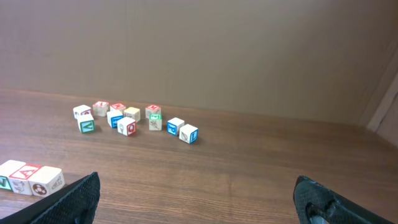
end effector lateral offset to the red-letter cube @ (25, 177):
left by 250 millimetres
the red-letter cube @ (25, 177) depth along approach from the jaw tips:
150 millimetres
